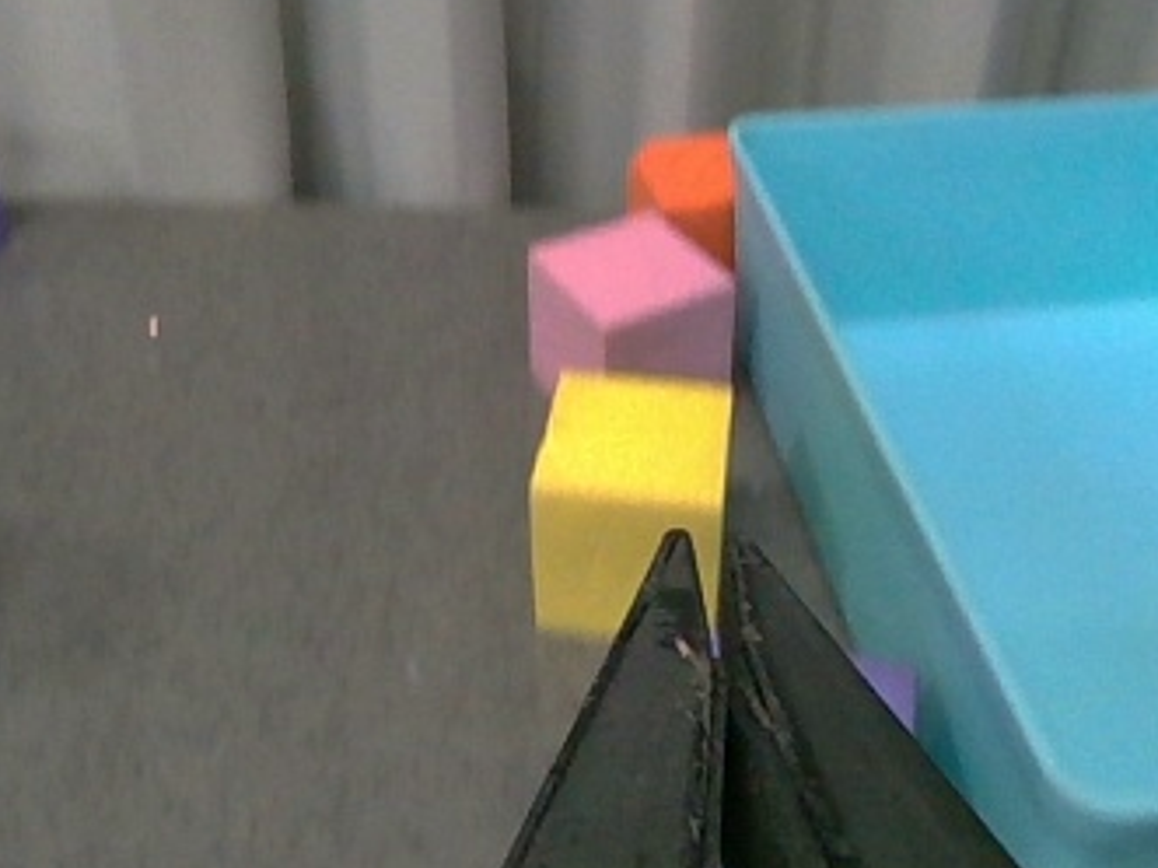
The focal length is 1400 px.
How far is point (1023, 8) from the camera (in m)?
0.657
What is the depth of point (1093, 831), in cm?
28.2
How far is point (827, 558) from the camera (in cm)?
46.2
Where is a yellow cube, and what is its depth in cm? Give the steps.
Pixel: (634, 456)
Opposite edges: (535, 499), (723, 514)
Size in the image = √((723 − 535)² + (514 − 499)²) = 189 px
True size ≈ 5.6 cm
Distance = focal length × true size / size in the image = 1400 × 5.6 / 189 = 41.5 cm
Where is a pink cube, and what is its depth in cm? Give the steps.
Pixel: (627, 299)
Opposite edges: (529, 306), (731, 294)
Size in the image = √((731 − 529)² + (306 − 294)²) = 202 px
True size ≈ 7.8 cm
Distance = focal length × true size / size in the image = 1400 × 7.8 / 202 = 54.1 cm
